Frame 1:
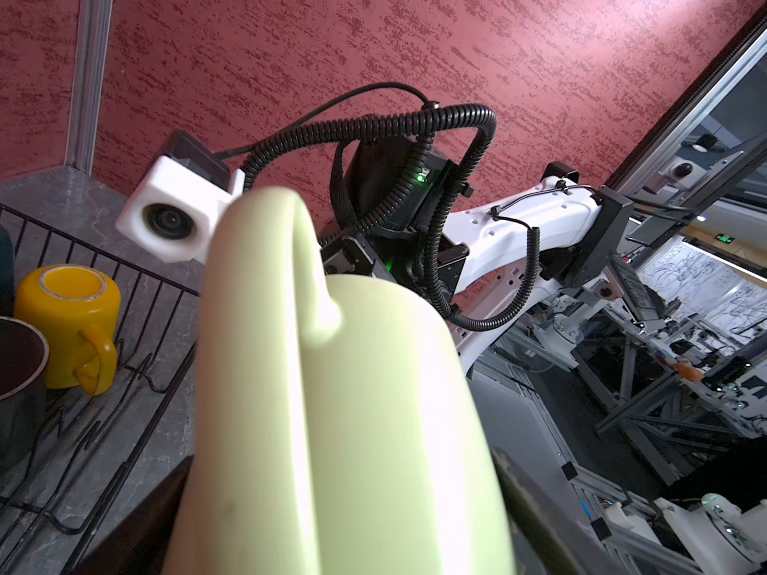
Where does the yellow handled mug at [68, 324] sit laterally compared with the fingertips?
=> 247mm left
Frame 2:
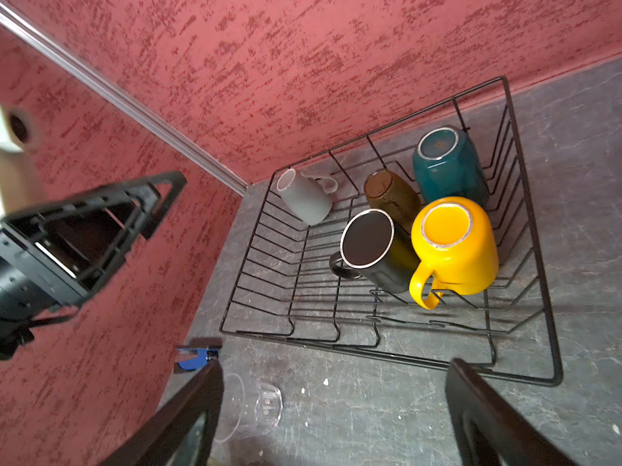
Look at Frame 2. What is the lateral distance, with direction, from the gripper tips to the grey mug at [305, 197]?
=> 44mm left
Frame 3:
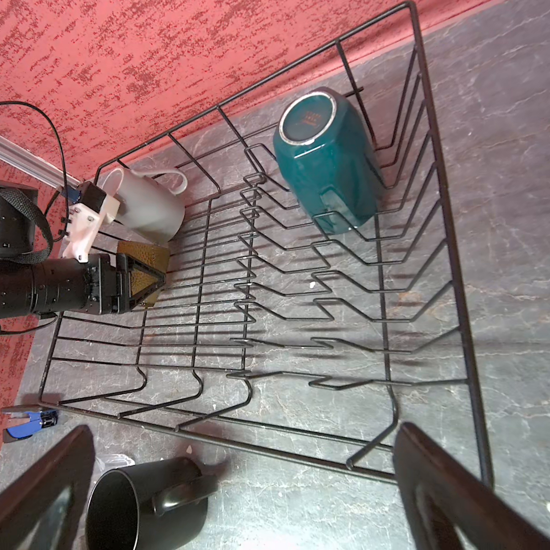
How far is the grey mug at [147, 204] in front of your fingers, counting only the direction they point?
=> 361mm
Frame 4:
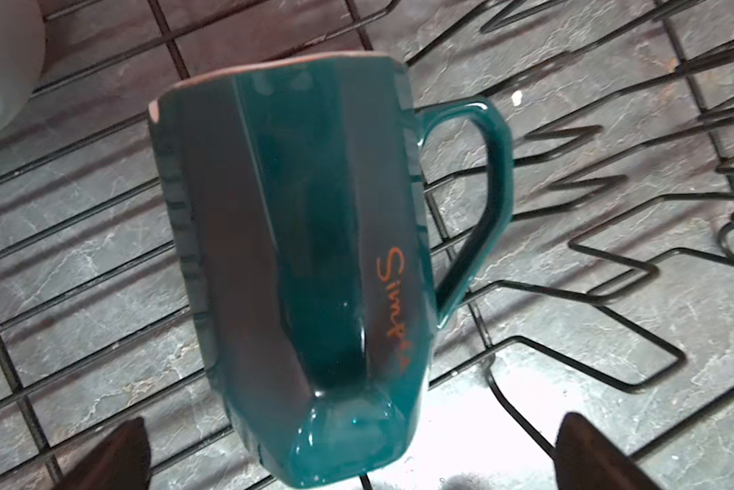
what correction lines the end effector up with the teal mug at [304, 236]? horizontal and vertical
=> 11mm left, 23mm up
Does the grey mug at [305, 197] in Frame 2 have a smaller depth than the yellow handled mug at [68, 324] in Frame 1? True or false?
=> false
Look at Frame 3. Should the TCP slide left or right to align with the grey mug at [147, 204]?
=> left
